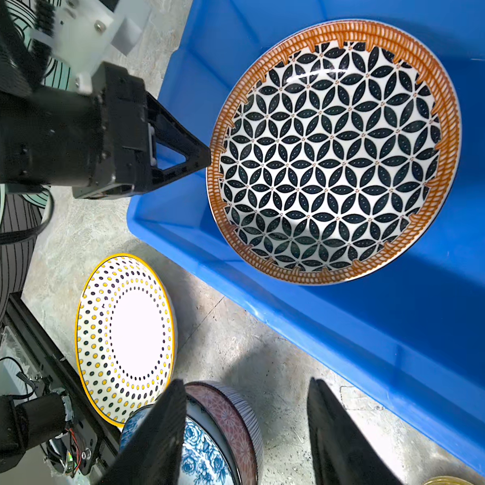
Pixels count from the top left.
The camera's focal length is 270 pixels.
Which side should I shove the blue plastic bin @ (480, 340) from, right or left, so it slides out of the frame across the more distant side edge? Right.
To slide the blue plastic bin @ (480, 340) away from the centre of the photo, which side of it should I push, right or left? Left.
